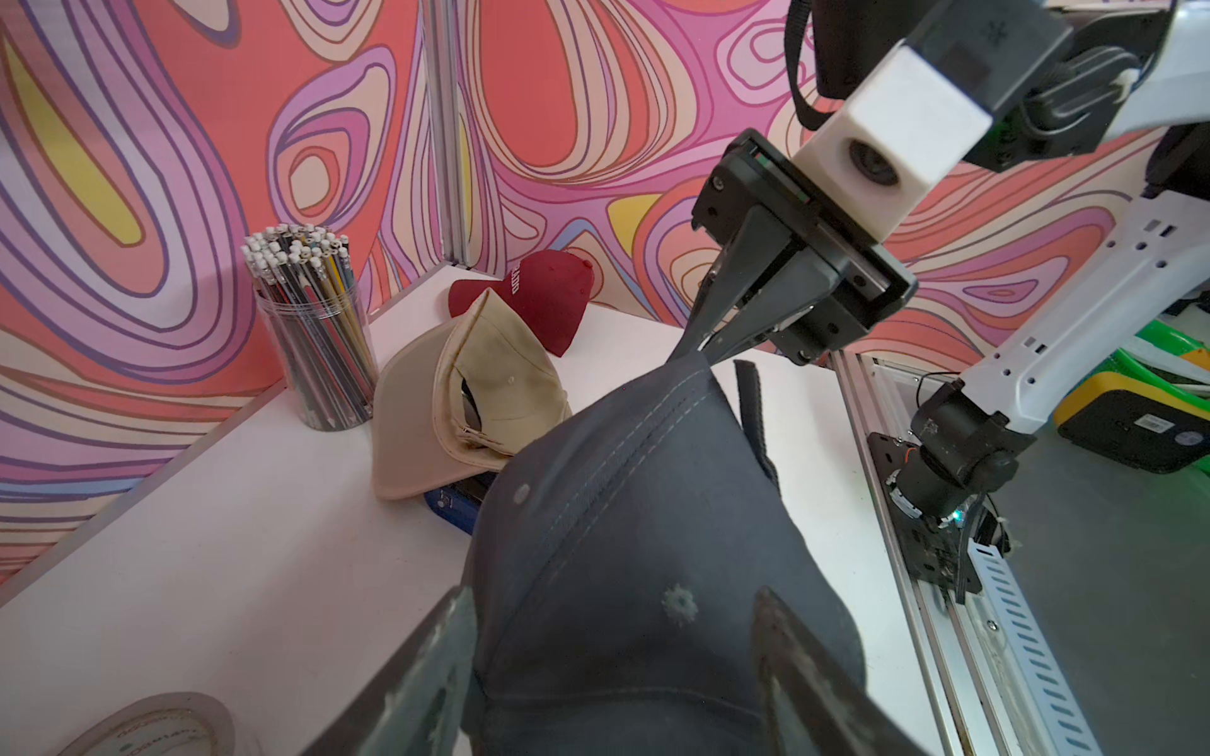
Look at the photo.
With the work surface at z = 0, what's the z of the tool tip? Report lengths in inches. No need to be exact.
11
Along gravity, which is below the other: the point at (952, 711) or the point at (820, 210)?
point at (952, 711)
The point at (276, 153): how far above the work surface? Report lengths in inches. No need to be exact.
9
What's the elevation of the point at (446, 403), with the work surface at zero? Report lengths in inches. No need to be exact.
2
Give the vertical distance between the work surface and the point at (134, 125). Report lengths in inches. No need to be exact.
10
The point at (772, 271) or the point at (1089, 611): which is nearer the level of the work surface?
point at (1089, 611)
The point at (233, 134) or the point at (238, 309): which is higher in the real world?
point at (233, 134)
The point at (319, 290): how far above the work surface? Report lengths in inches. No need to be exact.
6
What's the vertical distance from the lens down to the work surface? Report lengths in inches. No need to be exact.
15
